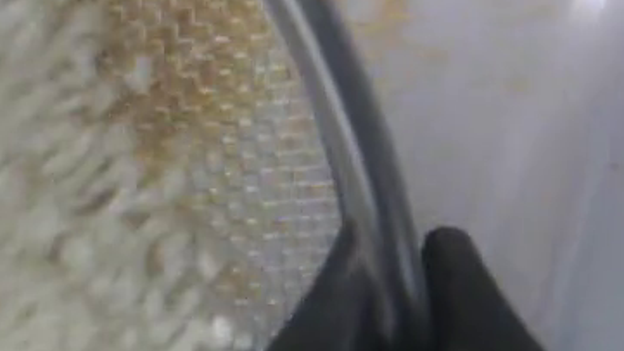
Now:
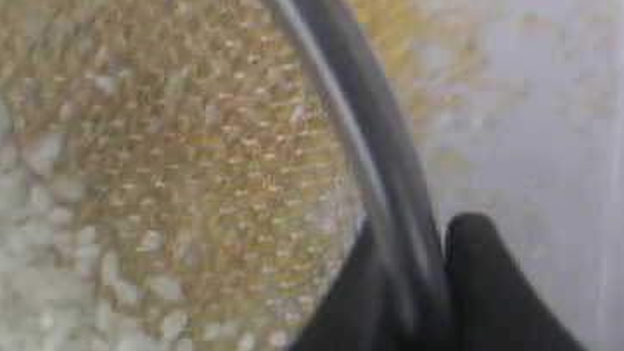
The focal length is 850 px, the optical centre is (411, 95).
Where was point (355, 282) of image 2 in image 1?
on the gripper
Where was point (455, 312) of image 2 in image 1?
on the gripper
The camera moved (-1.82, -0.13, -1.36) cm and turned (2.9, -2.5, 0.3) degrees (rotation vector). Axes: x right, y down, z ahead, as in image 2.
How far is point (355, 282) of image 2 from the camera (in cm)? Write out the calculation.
Match in image 1: it moves with the camera, so can't triangulate
Depth ≈ 10.2 cm
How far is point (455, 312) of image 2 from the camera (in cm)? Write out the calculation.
Match in image 1: it moves with the camera, so can't triangulate
Depth ≈ 10.0 cm
